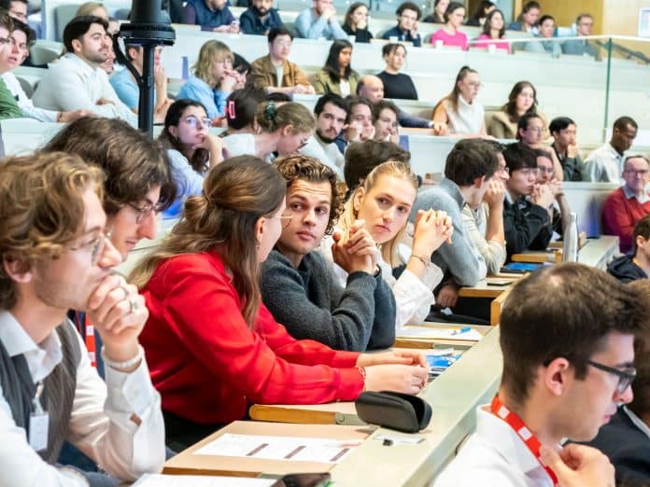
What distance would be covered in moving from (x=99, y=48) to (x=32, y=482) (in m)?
4.94

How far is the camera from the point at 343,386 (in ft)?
8.85

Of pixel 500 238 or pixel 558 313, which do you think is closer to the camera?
pixel 558 313

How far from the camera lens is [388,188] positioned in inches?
154

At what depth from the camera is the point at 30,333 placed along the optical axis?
182 cm

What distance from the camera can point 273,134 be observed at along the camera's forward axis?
558cm

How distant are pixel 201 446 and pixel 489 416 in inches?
22.5

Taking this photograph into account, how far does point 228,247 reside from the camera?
2736 millimetres

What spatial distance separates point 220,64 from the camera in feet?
25.4

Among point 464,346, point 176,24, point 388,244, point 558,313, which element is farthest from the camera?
point 176,24

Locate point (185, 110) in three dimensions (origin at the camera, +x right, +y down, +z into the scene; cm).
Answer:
(-64, -61, 521)

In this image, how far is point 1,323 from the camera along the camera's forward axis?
1.77 m

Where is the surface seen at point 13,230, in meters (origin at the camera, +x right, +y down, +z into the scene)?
(-0.48, -0.02, 1.75)

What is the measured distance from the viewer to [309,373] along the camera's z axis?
2.66 m

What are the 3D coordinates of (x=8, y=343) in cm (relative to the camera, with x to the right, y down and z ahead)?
(-49, 16, 176)

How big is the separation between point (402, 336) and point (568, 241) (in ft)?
7.13

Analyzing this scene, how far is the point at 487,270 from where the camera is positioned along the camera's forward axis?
18.1ft

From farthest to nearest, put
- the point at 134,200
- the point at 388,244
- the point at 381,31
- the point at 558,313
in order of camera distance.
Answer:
the point at 381,31 > the point at 388,244 > the point at 134,200 > the point at 558,313

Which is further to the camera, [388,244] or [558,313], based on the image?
[388,244]

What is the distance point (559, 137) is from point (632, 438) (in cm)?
673

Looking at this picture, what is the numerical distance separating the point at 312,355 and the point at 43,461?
1.30 m

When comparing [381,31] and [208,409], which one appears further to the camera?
[381,31]

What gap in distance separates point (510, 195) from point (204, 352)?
14.8 ft
